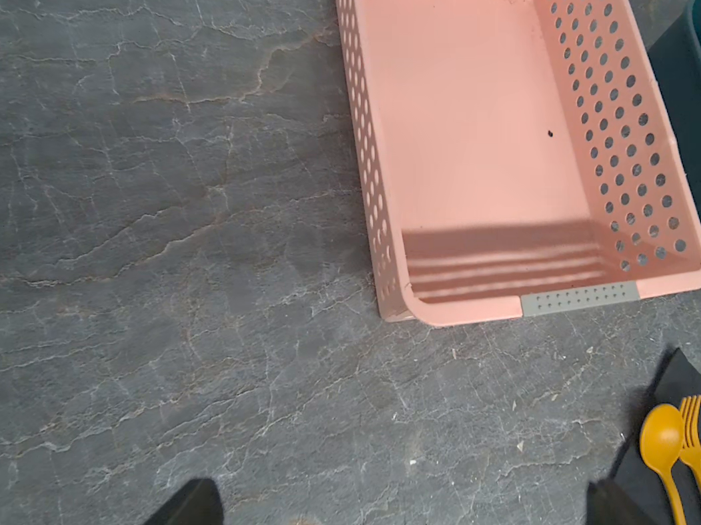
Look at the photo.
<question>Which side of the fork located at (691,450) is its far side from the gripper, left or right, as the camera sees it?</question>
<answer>right</answer>
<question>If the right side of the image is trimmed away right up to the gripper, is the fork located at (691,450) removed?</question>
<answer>yes</answer>
